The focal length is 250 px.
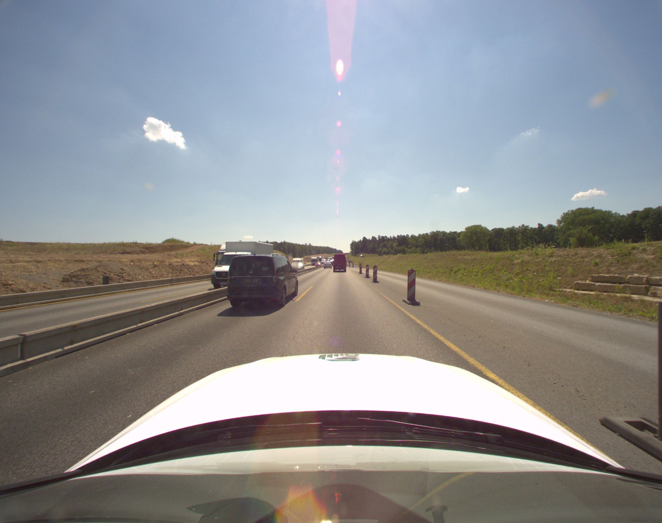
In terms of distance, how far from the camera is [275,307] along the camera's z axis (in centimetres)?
741

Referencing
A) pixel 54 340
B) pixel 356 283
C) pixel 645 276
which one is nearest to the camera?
pixel 54 340

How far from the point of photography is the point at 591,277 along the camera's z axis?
11554mm

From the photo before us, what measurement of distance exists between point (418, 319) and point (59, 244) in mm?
85734

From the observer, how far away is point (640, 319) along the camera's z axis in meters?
6.31

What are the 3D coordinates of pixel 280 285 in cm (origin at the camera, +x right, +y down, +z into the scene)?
(-179, 81, 802)

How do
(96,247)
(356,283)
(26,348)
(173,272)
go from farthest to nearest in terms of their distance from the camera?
(96,247)
(173,272)
(356,283)
(26,348)

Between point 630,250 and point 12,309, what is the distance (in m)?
25.3

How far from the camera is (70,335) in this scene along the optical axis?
14.3 feet

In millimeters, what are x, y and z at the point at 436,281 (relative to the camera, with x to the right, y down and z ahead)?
(7192, 1547, 17740)

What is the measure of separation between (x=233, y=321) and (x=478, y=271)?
20.6 metres

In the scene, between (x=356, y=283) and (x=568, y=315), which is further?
(x=356, y=283)

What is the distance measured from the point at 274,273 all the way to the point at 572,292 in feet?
43.8

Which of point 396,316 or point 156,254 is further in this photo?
point 156,254

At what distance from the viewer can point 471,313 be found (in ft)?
22.9

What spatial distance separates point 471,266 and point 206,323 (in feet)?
74.8

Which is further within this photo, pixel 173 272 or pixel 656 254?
pixel 173 272

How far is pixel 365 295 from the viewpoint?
10.9 m

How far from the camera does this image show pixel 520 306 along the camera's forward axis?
798cm

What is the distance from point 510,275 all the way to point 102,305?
21785 millimetres

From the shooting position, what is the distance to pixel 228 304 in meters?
7.68

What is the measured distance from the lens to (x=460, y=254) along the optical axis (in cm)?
2761

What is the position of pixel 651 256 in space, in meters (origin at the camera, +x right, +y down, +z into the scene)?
(13.50, -0.16, 10.57)
